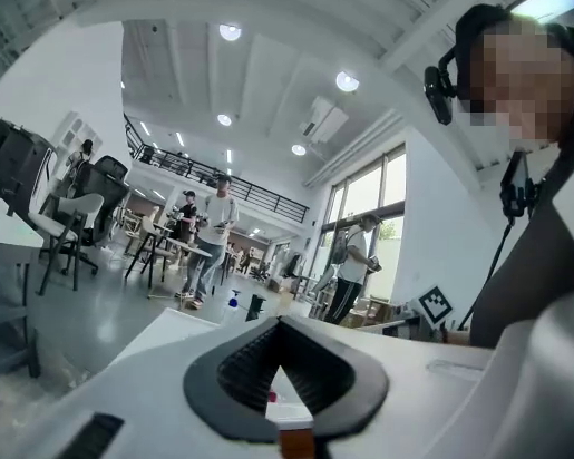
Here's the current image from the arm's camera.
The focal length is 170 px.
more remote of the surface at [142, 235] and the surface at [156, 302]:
the surface at [142, 235]
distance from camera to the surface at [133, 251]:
8.1ft
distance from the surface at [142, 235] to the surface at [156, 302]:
2.8ft
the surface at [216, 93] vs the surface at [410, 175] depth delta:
6.8ft
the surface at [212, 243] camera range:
6.0ft
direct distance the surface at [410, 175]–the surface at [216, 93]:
21.7ft
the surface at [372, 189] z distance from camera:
14.0ft
